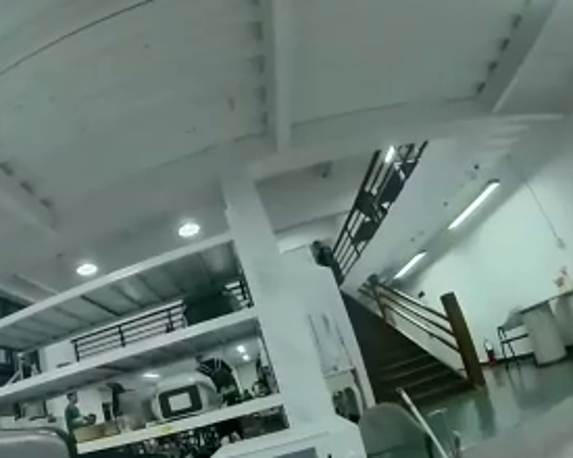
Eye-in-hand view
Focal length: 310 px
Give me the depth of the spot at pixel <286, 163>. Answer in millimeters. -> Looks like 2562 millimeters.
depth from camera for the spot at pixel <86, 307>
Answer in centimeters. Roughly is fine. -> The spot at pixel <86, 307> sits about 161 centimeters away.
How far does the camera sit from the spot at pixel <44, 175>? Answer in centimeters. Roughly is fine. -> Somewhere near 194 centimeters.
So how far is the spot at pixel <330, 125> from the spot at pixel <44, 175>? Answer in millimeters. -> Straight line: 2161 millimeters.
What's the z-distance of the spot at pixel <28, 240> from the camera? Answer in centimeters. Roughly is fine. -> 217 centimeters.
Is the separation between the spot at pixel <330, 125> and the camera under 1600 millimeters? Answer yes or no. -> No
